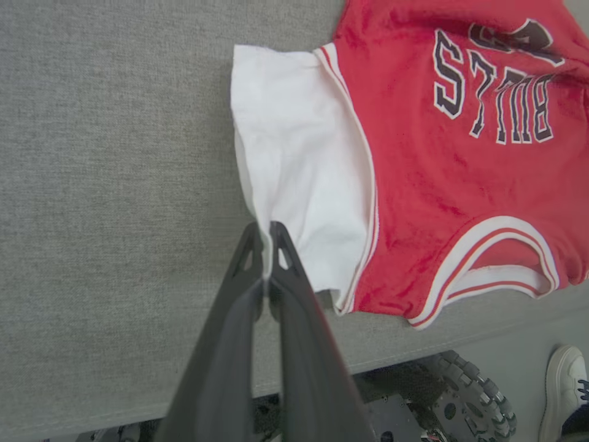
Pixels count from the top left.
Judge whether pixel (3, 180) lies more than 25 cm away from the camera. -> Nope
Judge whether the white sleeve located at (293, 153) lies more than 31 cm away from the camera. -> Nope
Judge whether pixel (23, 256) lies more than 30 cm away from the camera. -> Nope
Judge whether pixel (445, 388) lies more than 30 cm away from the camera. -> Yep
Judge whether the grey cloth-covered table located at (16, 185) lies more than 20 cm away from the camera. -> Nope
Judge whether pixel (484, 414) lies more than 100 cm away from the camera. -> Nope
